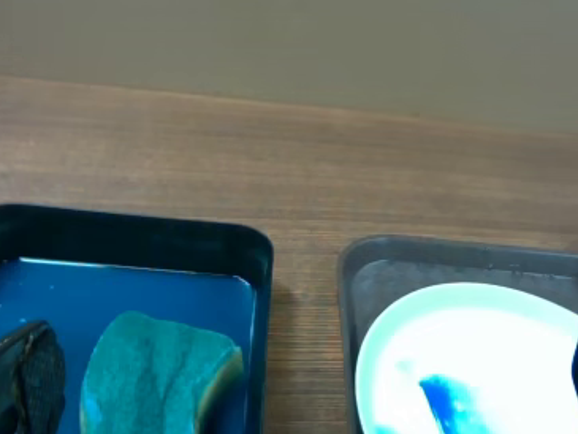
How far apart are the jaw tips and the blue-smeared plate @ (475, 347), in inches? 10.2 in
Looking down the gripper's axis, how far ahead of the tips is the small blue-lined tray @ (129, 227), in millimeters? 207 mm
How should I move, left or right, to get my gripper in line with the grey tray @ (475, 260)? right
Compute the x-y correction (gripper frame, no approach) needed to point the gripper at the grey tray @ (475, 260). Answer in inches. right 4.7 in; down 6.6 in
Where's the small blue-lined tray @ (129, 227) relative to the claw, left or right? left
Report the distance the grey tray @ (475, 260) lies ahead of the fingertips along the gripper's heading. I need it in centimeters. 25.2 cm
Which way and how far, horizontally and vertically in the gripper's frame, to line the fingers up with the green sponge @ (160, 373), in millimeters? left 76 mm; down 125 mm
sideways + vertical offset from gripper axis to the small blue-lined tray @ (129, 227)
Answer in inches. left 4.8 in; down 4.2 in
